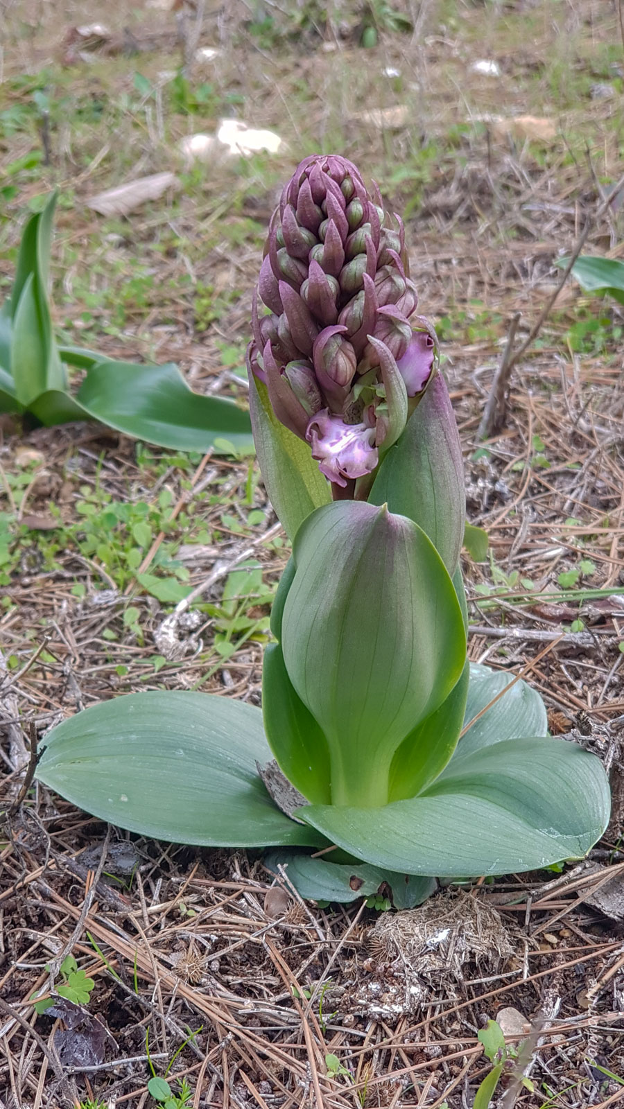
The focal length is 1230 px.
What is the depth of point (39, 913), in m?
0.50
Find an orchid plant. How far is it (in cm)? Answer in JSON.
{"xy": [349, 615], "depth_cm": 43.5}
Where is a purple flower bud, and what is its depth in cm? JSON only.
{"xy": [284, 397], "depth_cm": 42.8}
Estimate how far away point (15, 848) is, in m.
0.51
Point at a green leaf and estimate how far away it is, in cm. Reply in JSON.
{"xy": [483, 814], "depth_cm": 45.1}
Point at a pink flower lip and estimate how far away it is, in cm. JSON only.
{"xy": [342, 446], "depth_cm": 42.7}
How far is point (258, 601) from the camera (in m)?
0.67
